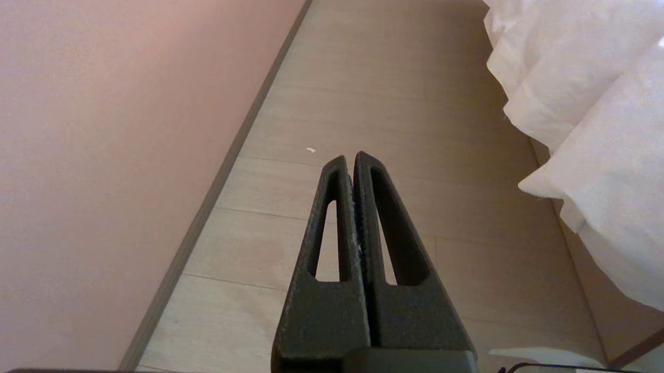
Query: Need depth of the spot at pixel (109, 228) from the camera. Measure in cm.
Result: 59.5 centimetres
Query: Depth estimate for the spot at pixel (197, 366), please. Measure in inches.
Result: 28.5 inches
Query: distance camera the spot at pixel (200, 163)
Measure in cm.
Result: 89.1 centimetres
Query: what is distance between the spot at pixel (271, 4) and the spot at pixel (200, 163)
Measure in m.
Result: 0.668 metres
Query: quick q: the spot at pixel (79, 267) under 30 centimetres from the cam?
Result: nope
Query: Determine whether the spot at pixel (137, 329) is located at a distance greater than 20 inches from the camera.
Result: yep
